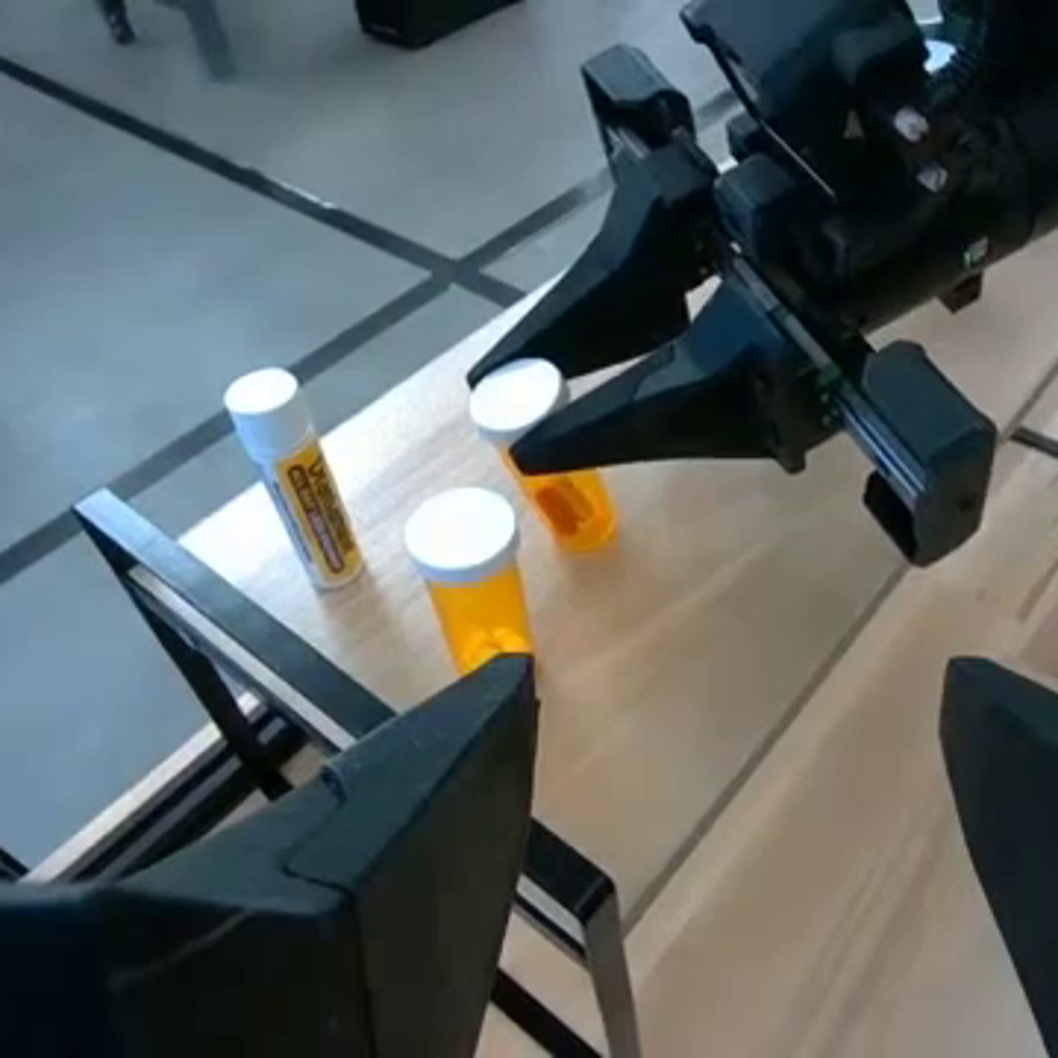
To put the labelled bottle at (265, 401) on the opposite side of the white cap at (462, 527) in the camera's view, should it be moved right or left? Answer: right
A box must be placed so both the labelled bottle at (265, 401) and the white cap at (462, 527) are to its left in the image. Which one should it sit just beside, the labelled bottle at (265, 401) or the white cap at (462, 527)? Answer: the white cap
